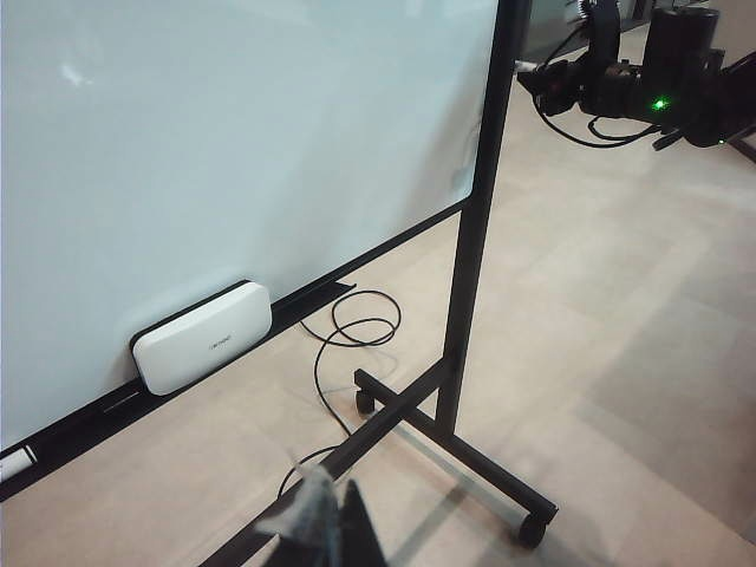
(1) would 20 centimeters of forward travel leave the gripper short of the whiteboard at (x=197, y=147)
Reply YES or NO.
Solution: YES.
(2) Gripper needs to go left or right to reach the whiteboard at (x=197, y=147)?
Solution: Left.
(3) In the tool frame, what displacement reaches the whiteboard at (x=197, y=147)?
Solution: 14.6 centimeters to the left; 3.2 centimeters down; 36.2 centimeters forward.
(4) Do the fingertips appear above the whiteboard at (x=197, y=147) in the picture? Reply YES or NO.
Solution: NO.
